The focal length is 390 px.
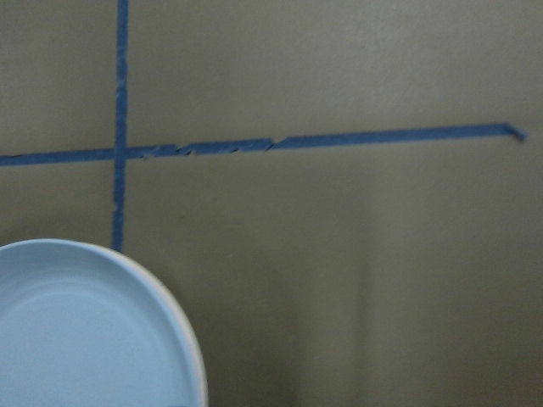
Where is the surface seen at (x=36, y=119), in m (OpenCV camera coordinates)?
(-0.206, -0.072, 0.341)

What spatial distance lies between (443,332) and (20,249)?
12.39 inches

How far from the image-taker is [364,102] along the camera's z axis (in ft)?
1.03

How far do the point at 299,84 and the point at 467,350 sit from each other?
0.786 feet

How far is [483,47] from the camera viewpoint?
31.1 cm

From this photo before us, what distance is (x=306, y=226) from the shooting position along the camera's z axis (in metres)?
0.31

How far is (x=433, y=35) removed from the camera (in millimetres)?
316

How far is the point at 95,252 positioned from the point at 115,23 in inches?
8.09

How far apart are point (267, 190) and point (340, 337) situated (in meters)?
0.12

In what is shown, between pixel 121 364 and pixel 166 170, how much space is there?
0.15m

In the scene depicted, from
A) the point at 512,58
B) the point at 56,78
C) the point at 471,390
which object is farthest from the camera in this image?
the point at 56,78

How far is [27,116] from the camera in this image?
13.46 inches

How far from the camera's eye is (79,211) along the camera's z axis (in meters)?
0.33

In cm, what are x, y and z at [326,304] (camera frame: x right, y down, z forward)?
(4.1, 7.8, 29.8)

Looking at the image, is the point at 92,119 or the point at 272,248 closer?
the point at 272,248

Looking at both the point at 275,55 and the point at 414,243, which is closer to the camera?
the point at 414,243

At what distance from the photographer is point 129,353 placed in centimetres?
29.0

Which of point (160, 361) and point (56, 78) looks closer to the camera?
point (160, 361)

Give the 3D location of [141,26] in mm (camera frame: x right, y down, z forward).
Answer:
(-115, -154, 343)

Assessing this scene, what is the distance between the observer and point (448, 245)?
29.4 centimetres

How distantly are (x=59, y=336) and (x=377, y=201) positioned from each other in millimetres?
264

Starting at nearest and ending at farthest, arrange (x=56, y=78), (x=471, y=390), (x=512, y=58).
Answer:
(x=471, y=390)
(x=512, y=58)
(x=56, y=78)

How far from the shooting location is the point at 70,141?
1.097ft
